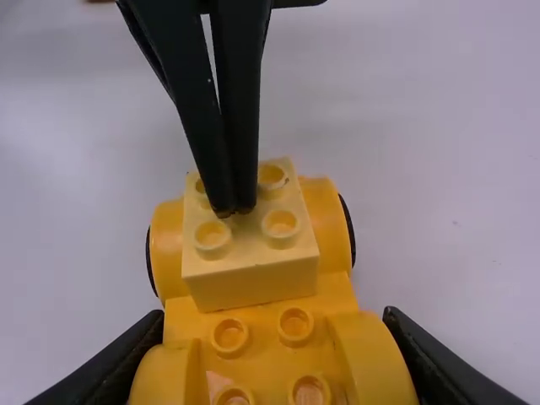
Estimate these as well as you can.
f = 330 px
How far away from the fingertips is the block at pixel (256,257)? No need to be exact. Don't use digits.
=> three centimetres
